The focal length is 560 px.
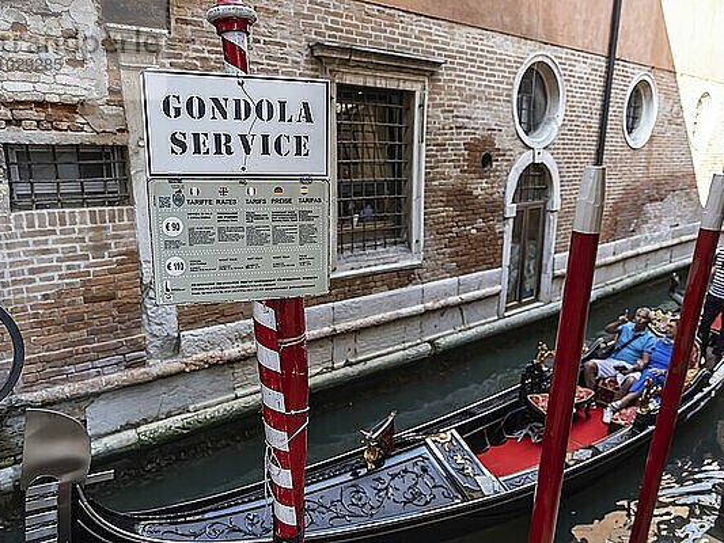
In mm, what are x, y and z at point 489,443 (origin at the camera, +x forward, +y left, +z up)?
(3433, -783, -1053)

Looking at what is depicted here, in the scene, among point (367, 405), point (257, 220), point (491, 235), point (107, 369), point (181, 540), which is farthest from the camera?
point (491, 235)

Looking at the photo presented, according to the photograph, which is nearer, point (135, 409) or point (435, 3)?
point (135, 409)

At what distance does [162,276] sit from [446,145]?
4.12m

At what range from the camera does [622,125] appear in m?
6.98

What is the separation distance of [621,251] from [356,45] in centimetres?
513

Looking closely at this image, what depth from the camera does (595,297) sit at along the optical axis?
23.7 ft

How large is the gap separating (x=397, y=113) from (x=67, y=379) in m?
3.23

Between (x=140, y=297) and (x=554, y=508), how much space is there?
3.10 m

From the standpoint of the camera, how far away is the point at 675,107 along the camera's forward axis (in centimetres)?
791

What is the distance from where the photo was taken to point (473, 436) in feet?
11.1

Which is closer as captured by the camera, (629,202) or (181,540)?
(181,540)

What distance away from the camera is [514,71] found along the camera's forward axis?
18.0ft

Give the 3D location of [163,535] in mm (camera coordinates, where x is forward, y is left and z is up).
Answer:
(2351, 826, -1101)

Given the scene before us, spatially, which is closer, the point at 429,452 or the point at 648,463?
the point at 648,463

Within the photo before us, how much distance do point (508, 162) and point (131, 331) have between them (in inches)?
155

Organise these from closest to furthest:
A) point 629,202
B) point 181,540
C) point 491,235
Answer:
1. point 181,540
2. point 491,235
3. point 629,202

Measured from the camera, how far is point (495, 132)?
5495 mm

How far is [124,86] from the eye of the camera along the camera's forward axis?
3.36m

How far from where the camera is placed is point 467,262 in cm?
565

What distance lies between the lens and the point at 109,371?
12.0 feet

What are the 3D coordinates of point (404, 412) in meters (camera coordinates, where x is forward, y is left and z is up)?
(4.54, -0.34, -1.14)

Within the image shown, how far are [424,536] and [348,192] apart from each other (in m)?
2.83
